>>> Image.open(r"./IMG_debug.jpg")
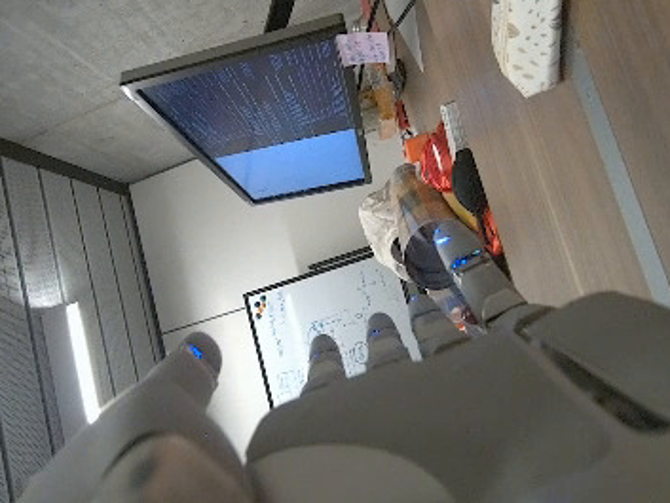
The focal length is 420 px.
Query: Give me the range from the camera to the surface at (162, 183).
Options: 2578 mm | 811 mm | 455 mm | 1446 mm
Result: 2578 mm
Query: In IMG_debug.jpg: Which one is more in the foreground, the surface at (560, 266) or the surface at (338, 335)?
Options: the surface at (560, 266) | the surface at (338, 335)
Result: the surface at (560, 266)
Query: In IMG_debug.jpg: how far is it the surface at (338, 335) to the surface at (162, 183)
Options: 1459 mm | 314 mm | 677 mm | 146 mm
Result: 1459 mm
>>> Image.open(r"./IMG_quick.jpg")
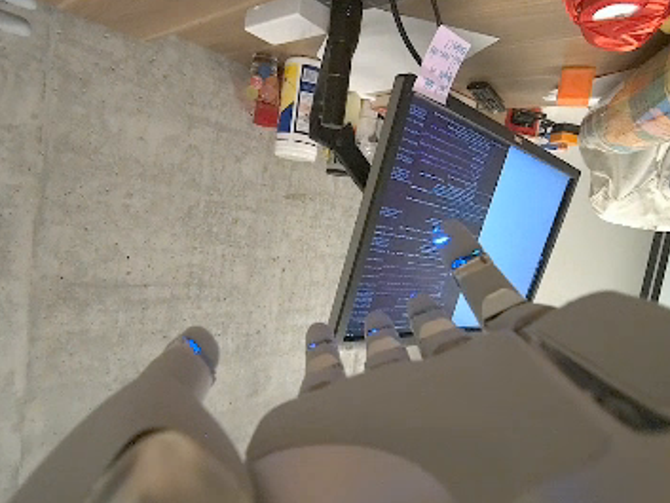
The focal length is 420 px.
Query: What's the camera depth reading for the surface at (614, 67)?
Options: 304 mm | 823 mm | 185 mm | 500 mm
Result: 823 mm
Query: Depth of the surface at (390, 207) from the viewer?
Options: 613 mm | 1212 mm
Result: 613 mm
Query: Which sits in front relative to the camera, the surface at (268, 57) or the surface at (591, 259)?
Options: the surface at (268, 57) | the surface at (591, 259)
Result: the surface at (268, 57)
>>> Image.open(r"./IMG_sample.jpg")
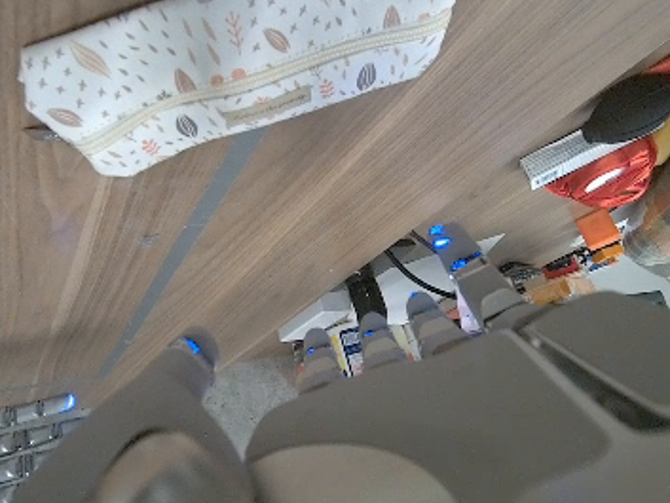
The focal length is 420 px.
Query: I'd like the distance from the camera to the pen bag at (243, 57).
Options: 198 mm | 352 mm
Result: 198 mm
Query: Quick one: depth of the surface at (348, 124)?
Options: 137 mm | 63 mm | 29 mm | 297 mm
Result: 297 mm
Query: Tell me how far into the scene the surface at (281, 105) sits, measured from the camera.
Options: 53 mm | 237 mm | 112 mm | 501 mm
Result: 237 mm
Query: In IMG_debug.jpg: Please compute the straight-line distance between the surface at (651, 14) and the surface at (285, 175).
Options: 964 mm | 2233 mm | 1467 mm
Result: 964 mm
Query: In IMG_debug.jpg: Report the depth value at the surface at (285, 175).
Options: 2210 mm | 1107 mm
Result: 1107 mm
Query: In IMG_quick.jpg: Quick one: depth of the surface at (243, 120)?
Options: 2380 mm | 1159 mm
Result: 1159 mm
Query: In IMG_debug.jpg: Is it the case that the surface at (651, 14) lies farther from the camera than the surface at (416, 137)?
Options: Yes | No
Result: No
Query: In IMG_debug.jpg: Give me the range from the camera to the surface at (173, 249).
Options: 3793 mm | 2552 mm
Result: 2552 mm
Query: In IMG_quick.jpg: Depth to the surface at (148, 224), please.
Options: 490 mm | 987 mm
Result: 987 mm
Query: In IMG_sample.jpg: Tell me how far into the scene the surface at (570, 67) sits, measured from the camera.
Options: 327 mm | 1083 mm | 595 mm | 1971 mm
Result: 327 mm
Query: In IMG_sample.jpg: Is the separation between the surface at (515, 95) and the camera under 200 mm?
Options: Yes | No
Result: No
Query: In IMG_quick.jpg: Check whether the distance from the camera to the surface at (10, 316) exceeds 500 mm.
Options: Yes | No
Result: Yes
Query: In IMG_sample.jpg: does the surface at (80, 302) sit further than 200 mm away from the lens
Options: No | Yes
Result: Yes
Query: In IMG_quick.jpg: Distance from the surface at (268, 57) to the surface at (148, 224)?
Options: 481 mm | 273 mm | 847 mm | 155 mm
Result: 481 mm
